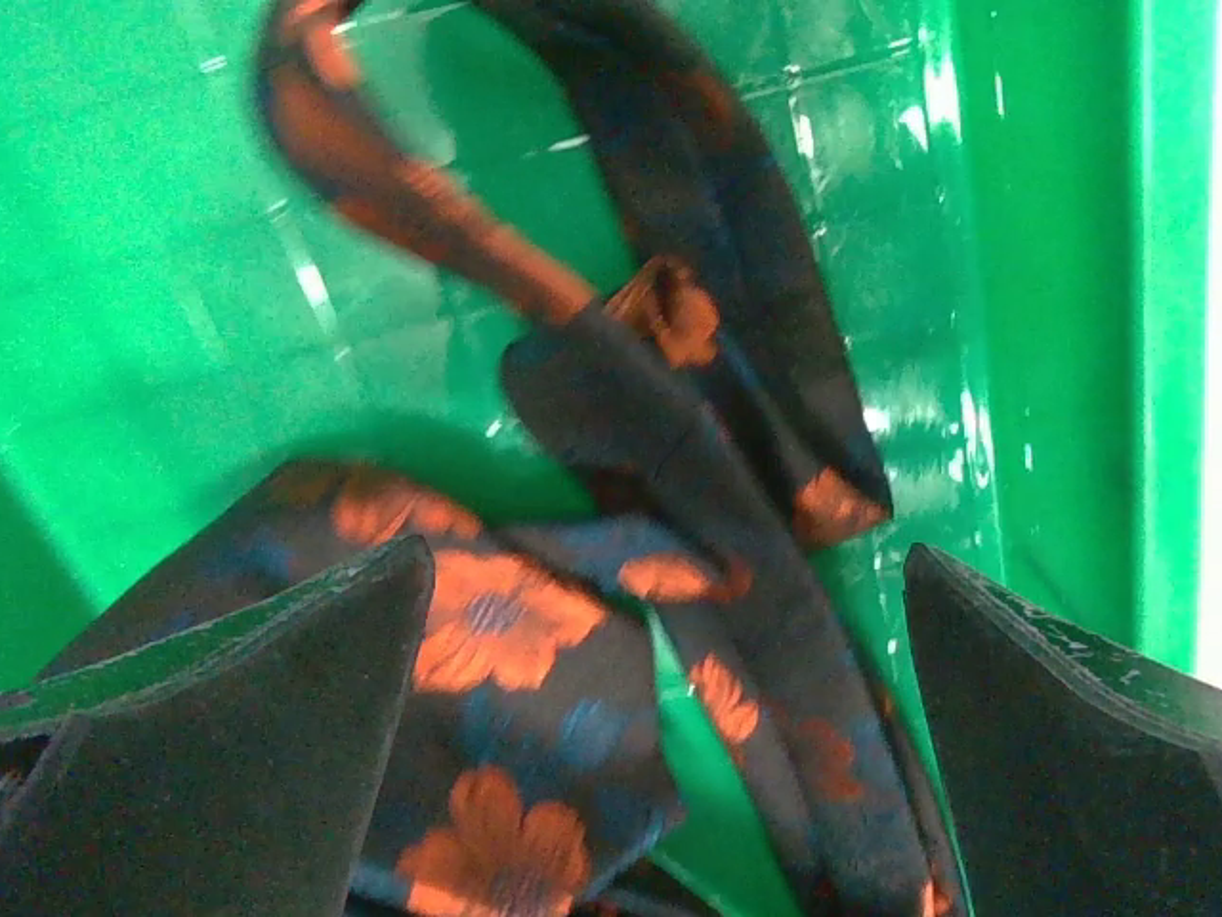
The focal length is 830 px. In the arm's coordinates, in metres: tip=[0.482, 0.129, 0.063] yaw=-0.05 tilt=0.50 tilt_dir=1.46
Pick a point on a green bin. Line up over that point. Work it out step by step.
Green bin: pixel (83, 287)
Where the gripper would land: (666, 476)
Gap right in the image ≈ -0.123 m
Gap up in the image ≈ 0.040 m
Image right, in the arm's axes = (cos(yaw), sin(yaw)) = (cos(-0.05), sin(-0.05)) = (0.999, -0.050)
Image up, in the arm's axes = (-sin(yaw), cos(yaw)) = (0.050, 0.999)
Move = gap right * image right + gap up * image up = -0.123 * (0.999, -0.050) + 0.040 * (0.050, 0.999) = (-0.121, 0.046) m
Goal = tip + move = (0.482, 0.129) + (-0.121, 0.046) = (0.361, 0.175) m
Distance to move = sqrt((-0.121)^2 + 0.046^2) = 0.129 m
Lined up already (within 0.02 m)? 0.129 >= 0.02, so no
